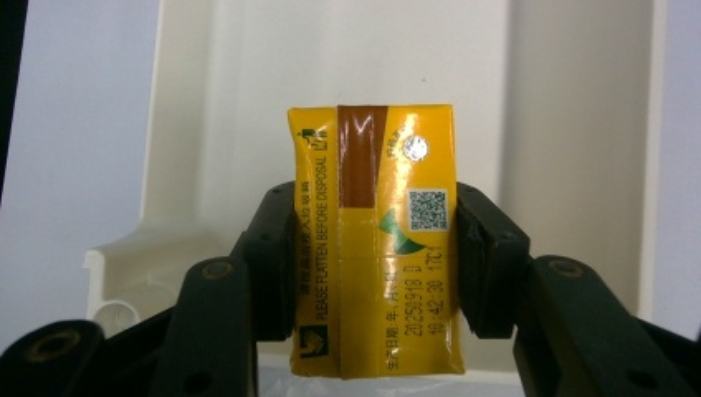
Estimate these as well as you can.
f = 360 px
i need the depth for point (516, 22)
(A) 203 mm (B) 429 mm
A

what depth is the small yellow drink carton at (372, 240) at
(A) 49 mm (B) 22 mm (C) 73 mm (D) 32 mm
C

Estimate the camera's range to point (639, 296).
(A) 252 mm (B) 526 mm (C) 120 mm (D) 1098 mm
C

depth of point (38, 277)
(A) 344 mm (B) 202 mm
B

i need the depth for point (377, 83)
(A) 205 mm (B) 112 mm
A

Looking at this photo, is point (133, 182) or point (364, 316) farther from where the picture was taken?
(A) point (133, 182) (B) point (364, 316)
A

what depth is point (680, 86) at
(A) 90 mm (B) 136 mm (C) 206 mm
C

